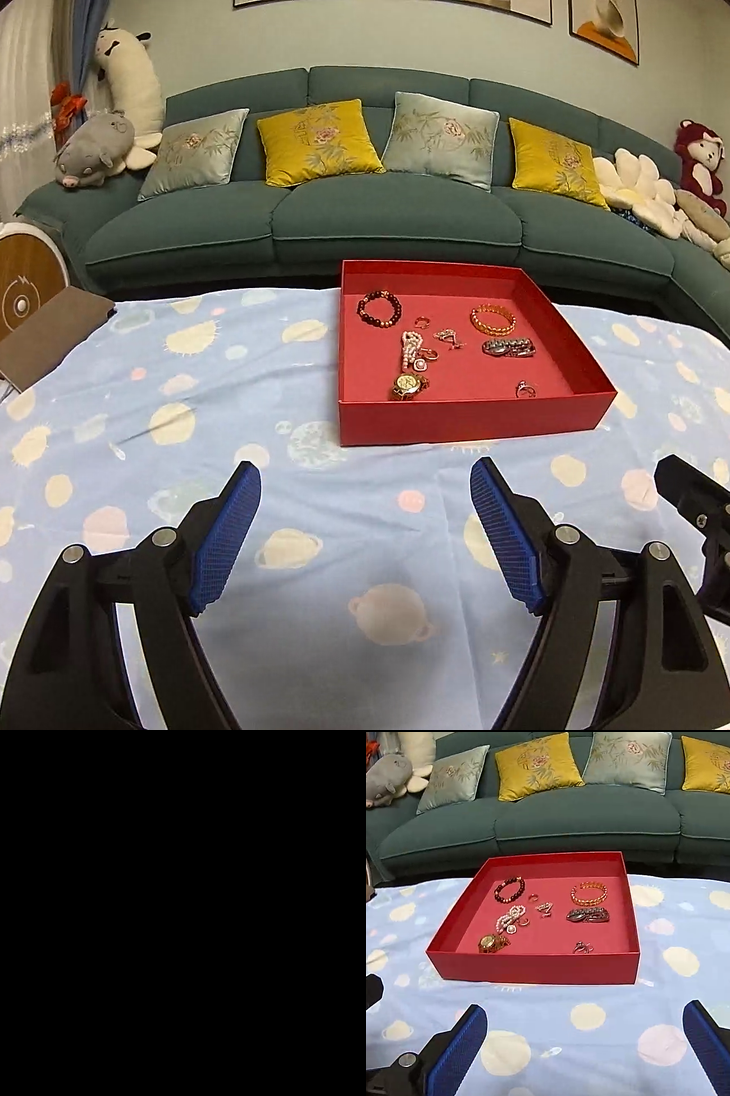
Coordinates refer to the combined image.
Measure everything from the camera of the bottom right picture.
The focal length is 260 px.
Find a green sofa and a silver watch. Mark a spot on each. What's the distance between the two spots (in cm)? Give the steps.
Green sofa: at (583, 826), depth ≈ 86.5 cm
Silver watch: at (588, 915), depth ≈ 35.5 cm
Offset in the image plane ≈ 34.7 cm
Depth offset = 86.5 - 35.5 = 51.0 cm
Straight-line distance = √(offset in the image plane² + depth offset²) = √(34.7² + 51.0²) = 61.7 cm
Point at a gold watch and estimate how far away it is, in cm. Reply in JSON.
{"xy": [493, 942], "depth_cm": 31.0}
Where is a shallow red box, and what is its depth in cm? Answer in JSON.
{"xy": [536, 968], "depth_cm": 26.1}
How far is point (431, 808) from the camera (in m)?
1.16
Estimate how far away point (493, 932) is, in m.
0.35
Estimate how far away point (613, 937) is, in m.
0.33
